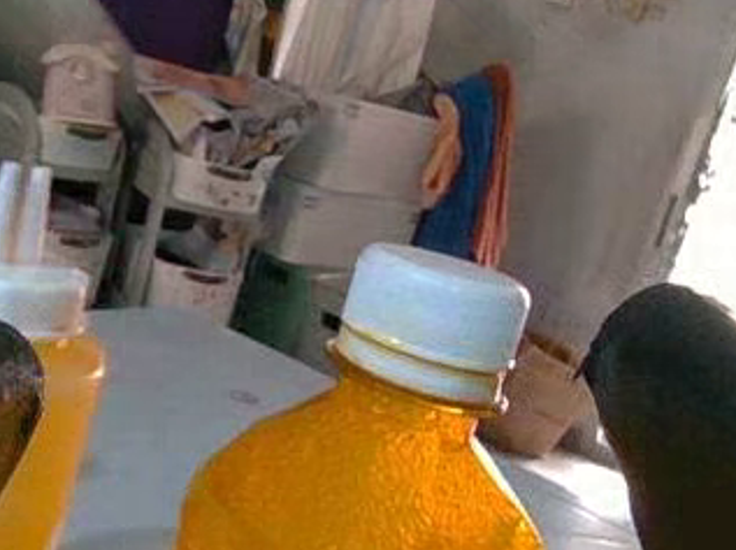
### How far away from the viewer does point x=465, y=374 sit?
0.151 m

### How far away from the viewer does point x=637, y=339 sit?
0.098 m

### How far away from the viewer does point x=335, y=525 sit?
0.144 m

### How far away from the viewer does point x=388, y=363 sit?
0.151 m

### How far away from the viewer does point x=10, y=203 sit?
0.186 m

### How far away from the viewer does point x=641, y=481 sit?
0.095 m

